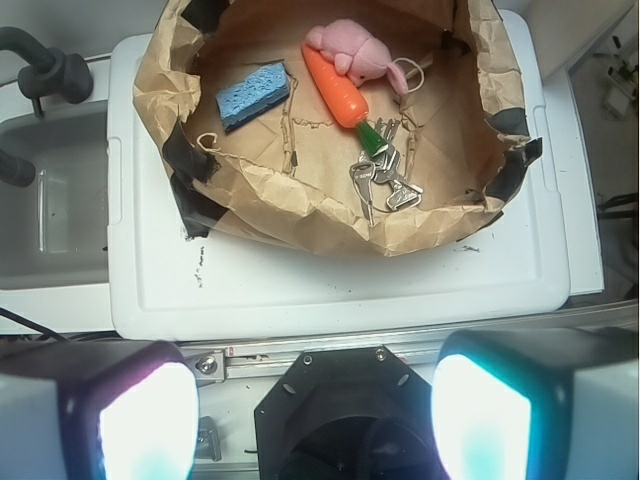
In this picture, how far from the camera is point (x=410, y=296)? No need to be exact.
289 millimetres
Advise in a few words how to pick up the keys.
Pinch the ring or one key firmly
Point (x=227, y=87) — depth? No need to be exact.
306 millimetres
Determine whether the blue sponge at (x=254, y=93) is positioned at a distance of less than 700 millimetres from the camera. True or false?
true
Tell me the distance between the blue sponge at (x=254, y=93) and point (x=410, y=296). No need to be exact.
225 millimetres
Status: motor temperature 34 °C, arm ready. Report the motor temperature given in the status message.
34 °C
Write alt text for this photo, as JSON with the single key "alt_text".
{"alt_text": "A crumpled brown paper bag on a white plastic lid, holding a blue sponge, a toy carrot, a pink plush toy and a bunch of keys."}
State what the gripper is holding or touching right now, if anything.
Nothing
